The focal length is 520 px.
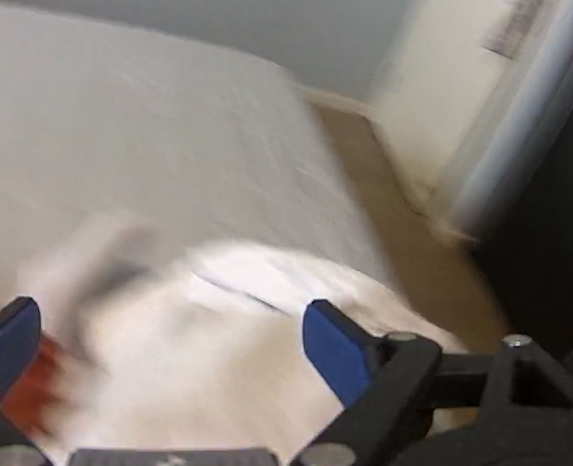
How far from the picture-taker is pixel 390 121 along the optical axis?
245.4cm

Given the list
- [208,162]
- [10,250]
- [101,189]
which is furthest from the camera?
[208,162]

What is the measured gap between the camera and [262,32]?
2302mm

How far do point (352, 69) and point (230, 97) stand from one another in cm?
150.5

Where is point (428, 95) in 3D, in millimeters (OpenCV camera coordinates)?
(621, -560, 2159)

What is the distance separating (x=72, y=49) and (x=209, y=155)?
1.347 ft

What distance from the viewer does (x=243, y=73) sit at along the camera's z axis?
1293mm

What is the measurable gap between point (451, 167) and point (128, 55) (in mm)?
1333

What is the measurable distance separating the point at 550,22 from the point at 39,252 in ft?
5.20

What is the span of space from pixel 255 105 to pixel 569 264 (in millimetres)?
1088

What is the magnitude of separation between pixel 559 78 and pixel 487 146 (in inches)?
14.53

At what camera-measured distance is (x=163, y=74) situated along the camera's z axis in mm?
1141

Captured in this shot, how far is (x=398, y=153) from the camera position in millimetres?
2368

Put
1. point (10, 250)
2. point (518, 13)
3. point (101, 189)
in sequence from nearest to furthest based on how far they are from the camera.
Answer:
point (10, 250), point (101, 189), point (518, 13)

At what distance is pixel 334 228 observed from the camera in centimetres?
102.5

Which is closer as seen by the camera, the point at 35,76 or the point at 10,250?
the point at 10,250

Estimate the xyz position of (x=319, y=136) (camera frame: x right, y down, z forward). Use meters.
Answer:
(0.079, -0.224, 1.235)

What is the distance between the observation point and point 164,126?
1012mm

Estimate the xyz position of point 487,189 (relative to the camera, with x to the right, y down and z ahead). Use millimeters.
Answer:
(759, -141, 1882)

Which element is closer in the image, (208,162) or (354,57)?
(208,162)

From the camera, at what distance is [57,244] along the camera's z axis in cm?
71.8

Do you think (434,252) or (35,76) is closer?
(35,76)

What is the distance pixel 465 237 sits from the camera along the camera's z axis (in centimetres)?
202.5
